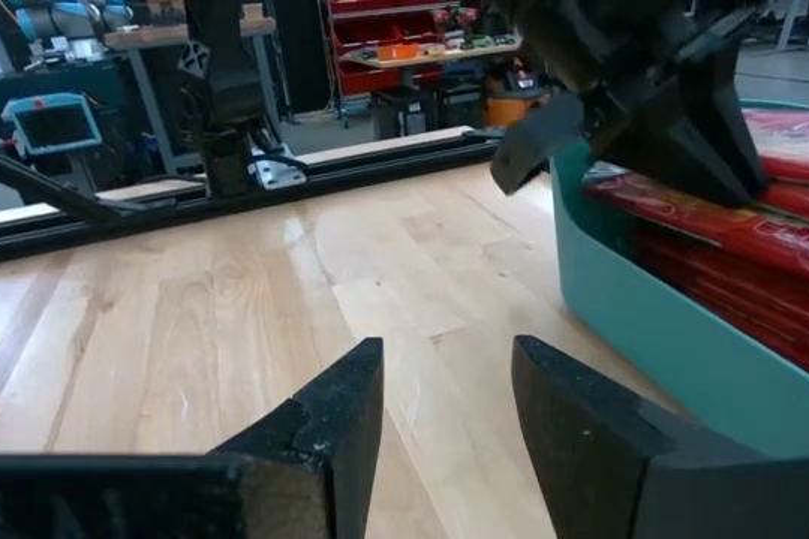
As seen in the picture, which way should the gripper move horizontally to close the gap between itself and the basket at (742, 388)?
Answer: Right.
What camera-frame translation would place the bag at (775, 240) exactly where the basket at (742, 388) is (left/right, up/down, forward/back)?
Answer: 0.026 m left; 0.065 m down; 0.015 m back.
